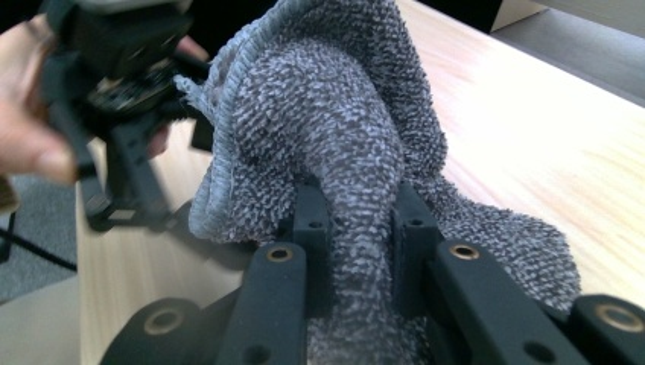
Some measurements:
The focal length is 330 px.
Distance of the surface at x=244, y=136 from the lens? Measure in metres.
Approx. 0.092 m
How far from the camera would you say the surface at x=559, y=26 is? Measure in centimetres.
Approx. 181.2 cm
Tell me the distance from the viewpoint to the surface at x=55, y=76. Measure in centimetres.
Approx. 14.9 cm
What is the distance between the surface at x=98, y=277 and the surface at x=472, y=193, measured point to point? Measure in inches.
Approx. 14.0 in
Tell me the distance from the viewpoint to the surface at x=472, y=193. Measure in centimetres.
Approx. 31.5 cm
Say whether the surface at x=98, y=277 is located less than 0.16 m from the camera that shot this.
No
